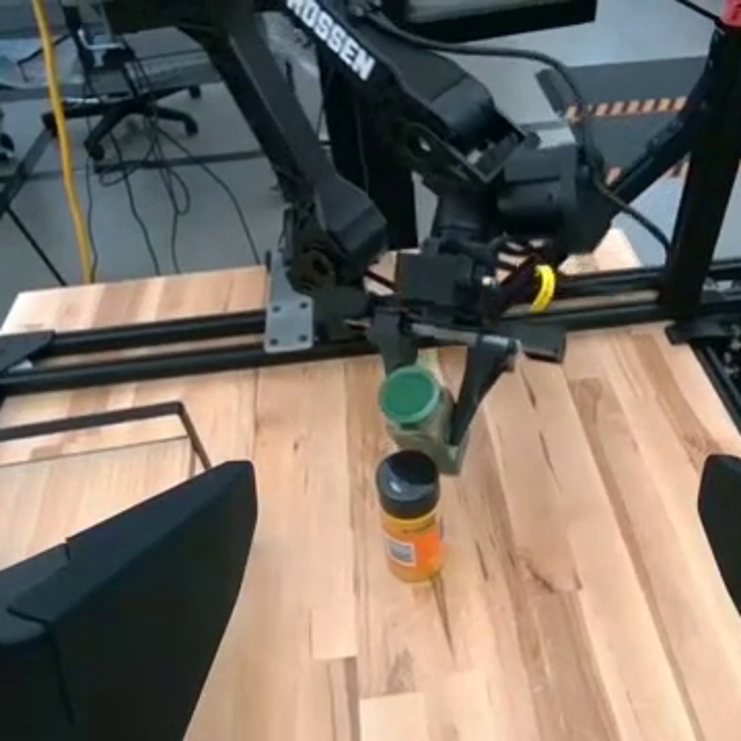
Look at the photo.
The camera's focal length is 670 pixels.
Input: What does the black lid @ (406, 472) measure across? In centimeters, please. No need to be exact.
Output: 4 centimeters
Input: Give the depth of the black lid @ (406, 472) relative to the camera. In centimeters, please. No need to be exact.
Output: 47 centimeters or so.
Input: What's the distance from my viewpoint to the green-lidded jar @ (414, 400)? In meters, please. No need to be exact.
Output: The green-lidded jar @ (414, 400) sits about 0.48 meters away.
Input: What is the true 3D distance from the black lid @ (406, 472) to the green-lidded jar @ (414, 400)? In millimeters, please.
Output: Somewhere around 51 millimeters.
